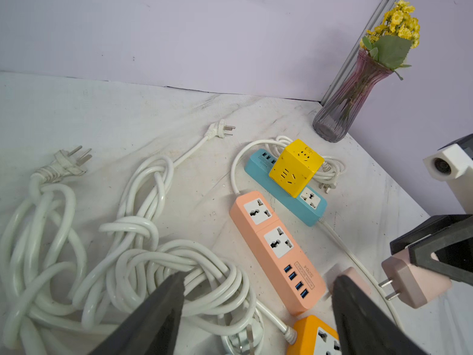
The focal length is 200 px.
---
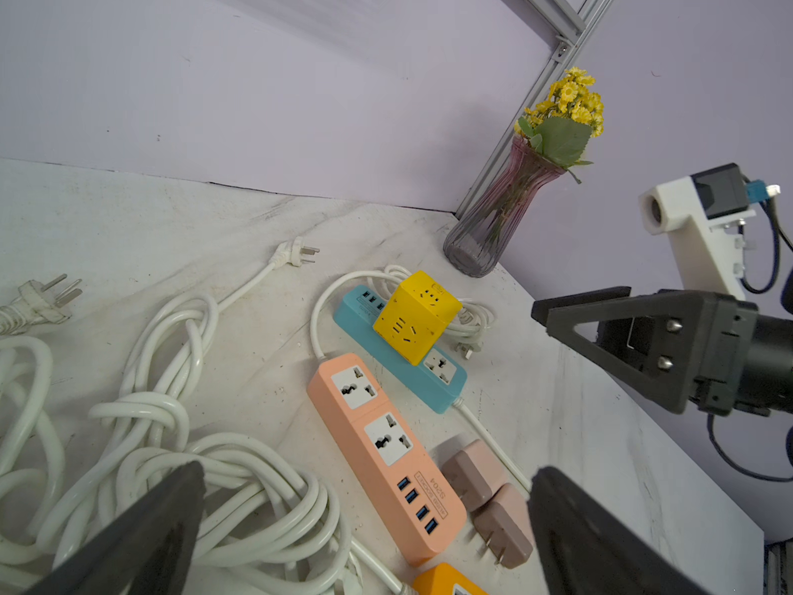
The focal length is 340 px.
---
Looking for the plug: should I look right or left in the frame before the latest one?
Left
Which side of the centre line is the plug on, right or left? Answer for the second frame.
Left
